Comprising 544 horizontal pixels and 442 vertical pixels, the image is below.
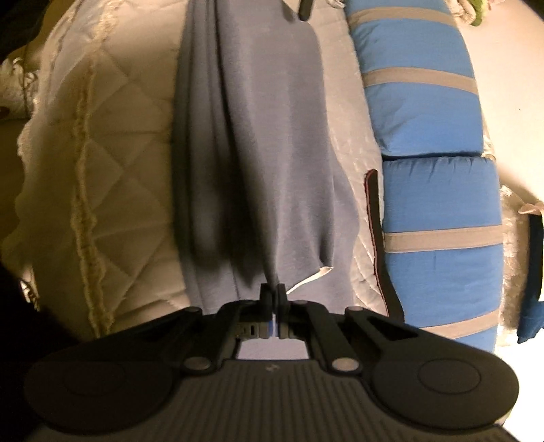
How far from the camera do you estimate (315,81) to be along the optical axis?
21.6 cm

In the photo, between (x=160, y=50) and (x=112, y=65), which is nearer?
(x=112, y=65)

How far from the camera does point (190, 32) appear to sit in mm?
144

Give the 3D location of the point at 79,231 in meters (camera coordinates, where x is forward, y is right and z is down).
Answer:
(0.110, -0.105, 0.000)

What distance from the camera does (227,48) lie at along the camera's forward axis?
0.499 feet

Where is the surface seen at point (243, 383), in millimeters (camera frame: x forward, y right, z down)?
(51, -6, 36)

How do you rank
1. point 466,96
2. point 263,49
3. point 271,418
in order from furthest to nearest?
point 466,96 → point 263,49 → point 271,418

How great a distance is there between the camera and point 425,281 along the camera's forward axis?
19.21 inches

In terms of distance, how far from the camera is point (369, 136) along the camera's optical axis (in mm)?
490

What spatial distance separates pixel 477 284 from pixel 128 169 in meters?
0.67

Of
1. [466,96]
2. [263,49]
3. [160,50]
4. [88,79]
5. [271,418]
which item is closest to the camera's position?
[271,418]

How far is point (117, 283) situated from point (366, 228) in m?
0.43

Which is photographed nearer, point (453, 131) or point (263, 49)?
point (263, 49)

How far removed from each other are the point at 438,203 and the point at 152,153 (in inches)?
22.22

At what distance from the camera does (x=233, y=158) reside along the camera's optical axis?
6.41 inches

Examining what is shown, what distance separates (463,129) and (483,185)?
15.1 cm

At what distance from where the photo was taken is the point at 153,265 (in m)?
0.14

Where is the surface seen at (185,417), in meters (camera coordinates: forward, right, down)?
(0.039, -0.017, 0.037)

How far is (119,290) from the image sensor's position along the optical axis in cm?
12.4

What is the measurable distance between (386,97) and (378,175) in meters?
0.20

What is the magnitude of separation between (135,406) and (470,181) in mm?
664

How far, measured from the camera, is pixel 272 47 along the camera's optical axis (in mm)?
185

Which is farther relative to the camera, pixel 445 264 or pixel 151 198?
pixel 445 264
